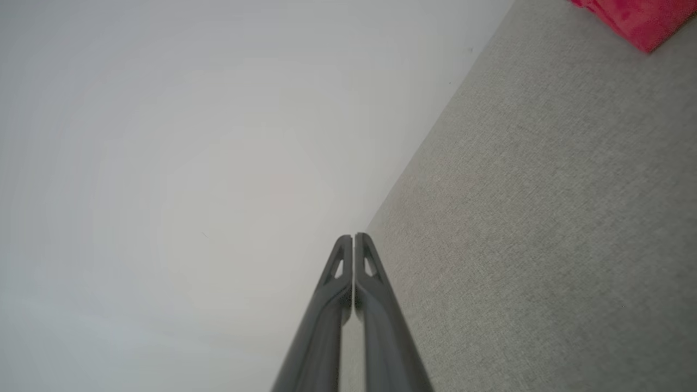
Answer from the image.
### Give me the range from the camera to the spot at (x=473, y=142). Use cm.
approximately 27.6 cm

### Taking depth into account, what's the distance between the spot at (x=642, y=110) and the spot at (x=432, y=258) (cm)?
approximately 18.3 cm

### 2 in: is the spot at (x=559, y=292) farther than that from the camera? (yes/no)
yes

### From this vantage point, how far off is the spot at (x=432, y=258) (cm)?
approximately 26.4 cm

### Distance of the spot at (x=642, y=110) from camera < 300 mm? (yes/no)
yes

